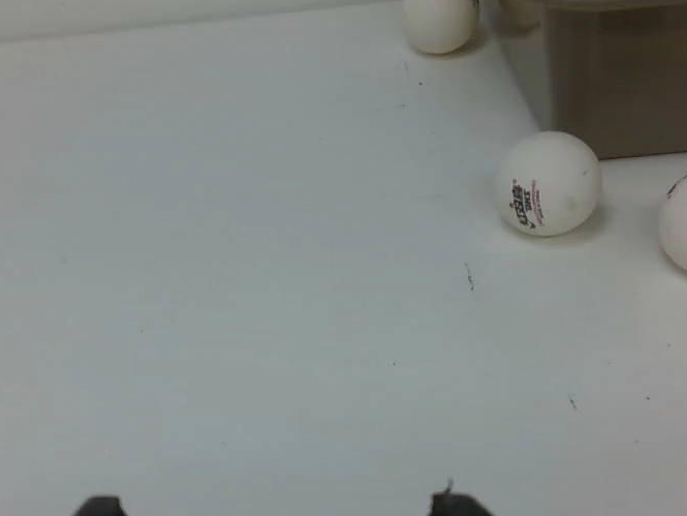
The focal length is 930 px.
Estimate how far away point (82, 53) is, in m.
0.519
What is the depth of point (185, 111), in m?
0.461
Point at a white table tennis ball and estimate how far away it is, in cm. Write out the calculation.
Position in the image: (549, 179)
Endpoints: (496, 184), (601, 184)
Apparent size = 601 − 496 = 105 px
Actual size ≈ 3.8 cm
Depth = focal length × actual size / apparent size = 930 × 3.8 / 105 = 33.7 cm
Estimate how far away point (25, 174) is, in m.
0.429
